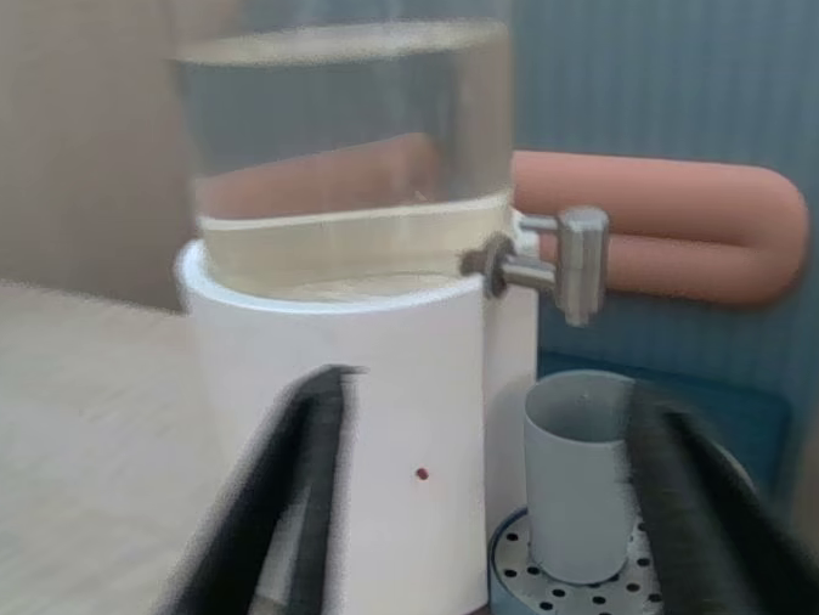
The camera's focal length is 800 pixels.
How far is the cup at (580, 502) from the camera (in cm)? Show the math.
Real size ≈ 13.2 cm
Edge pixels: (577, 371), (583, 583)
Apparent size = √((583 − 577)² + (583 − 371)²) = 212 px
Distance from the camera = focal length × real size / apparent size = 800 × 13.2 / 212 = 49.8 cm
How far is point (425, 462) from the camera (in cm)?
46.2
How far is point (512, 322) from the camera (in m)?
0.450
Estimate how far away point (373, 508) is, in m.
0.479
